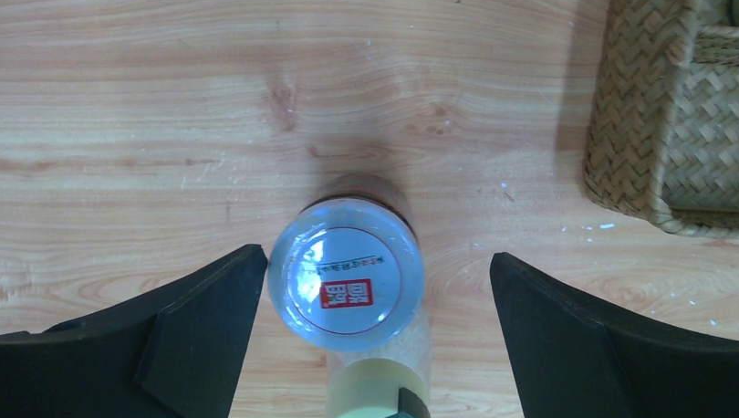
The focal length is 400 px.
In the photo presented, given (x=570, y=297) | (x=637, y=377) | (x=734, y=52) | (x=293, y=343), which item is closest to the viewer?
(x=637, y=377)

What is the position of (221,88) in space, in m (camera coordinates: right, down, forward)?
(-0.086, -0.070, 0.231)

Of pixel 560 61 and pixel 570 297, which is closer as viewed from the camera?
pixel 570 297

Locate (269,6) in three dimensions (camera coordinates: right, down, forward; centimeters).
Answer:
(-5.6, -11.3, 22.0)

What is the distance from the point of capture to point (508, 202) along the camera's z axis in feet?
0.783

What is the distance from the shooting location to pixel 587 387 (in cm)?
7.8

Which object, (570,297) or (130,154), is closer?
(570,297)

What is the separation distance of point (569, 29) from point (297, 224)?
0.188 metres

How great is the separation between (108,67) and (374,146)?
16.2 cm

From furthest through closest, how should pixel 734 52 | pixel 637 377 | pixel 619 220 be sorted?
1. pixel 619 220
2. pixel 734 52
3. pixel 637 377

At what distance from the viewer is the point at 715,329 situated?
25.1 cm

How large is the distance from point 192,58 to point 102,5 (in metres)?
0.056

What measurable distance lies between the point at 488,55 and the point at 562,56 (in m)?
0.042

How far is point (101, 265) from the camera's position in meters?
0.258

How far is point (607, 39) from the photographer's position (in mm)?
210

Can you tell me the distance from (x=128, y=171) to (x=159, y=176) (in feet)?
0.064

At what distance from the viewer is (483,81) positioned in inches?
8.83

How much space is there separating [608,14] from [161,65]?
25.4cm

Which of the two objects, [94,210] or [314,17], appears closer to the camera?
[314,17]

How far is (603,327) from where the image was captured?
0.253 ft

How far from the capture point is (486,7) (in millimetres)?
216

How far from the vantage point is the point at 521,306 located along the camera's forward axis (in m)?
0.115

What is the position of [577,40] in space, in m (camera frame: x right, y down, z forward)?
(0.117, -0.095, 0.218)
